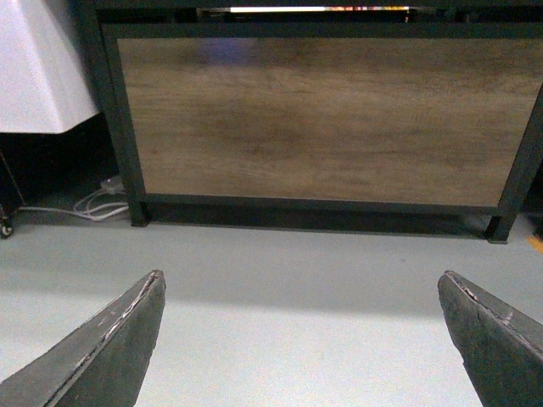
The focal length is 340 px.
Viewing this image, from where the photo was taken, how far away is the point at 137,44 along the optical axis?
76.4 centimetres

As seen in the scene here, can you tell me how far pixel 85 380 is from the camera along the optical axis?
2.56 inches

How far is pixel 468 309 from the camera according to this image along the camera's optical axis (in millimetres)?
86

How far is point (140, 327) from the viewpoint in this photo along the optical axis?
8.4 centimetres

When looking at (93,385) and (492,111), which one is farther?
(492,111)

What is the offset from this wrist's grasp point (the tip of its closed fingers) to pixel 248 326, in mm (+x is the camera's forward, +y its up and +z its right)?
(624, -232, -58)

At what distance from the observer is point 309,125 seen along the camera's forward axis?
82.9cm

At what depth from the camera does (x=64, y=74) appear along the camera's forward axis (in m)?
0.77

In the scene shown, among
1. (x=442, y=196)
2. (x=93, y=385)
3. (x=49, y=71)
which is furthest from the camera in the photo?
(x=442, y=196)

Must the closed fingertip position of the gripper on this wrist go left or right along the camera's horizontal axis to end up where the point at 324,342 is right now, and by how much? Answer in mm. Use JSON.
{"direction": "right", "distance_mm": 100}

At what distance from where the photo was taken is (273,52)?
29.52 inches

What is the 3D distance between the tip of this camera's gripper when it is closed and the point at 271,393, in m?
0.59

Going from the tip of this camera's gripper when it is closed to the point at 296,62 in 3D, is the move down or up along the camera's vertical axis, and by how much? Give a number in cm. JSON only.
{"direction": "up", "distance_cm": 35.0}

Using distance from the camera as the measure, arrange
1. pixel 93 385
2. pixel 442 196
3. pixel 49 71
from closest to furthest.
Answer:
pixel 93 385 → pixel 49 71 → pixel 442 196

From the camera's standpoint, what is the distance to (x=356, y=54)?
74.2 centimetres

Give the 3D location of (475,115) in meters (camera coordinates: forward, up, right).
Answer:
(0.790, 0.217, 0.481)

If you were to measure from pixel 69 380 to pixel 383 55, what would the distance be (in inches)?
32.35

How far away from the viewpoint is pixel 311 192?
3.054 ft

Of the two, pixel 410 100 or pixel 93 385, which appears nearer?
pixel 93 385

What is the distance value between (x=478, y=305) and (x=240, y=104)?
792mm

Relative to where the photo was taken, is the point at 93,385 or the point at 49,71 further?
the point at 49,71

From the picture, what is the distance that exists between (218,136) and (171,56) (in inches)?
8.29

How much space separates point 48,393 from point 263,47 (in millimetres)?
791

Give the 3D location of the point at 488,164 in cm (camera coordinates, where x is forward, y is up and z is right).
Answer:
(84.7, 11.0, 54.8)

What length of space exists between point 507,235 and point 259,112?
0.77m

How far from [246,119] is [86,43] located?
0.44 m

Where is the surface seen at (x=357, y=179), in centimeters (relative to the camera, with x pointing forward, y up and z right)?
(89.7, 7.5, 22.8)
